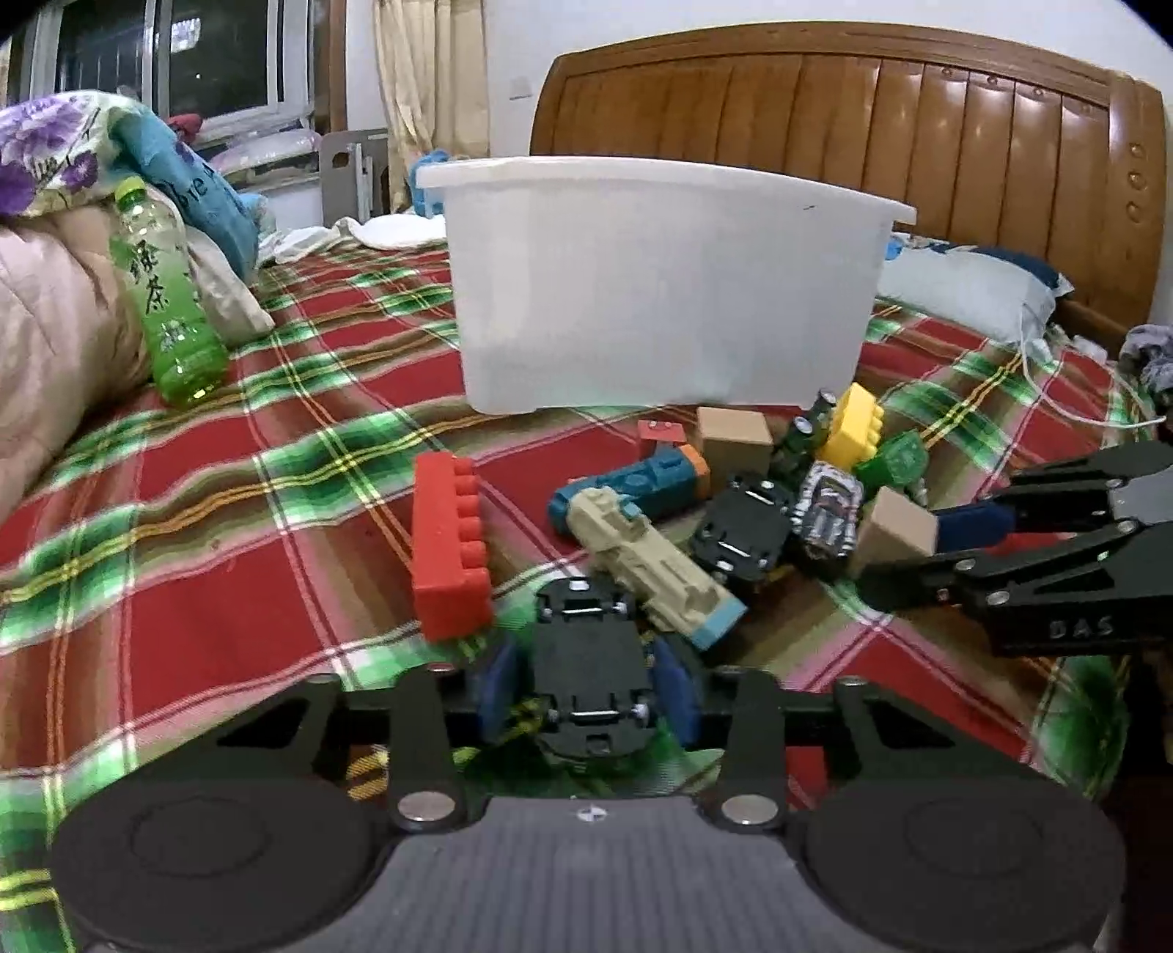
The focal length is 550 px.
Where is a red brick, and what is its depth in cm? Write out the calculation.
Location: (449, 542)
Opposite edges: (411, 549), (486, 541)
Size in the image = √((486 − 411)² + (549 − 541)²) = 75 px
Actual size ≈ 2.3 cm
Distance = focal length × actual size ÷ size in the image = 550 × 2.3 ÷ 75 = 16.9 cm
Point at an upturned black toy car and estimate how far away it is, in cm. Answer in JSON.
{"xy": [587, 648], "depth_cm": 14.2}
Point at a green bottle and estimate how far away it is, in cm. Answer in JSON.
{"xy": [173, 306], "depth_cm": 29.9}
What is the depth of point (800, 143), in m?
0.85
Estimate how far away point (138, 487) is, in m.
0.23
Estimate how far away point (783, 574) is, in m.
0.19
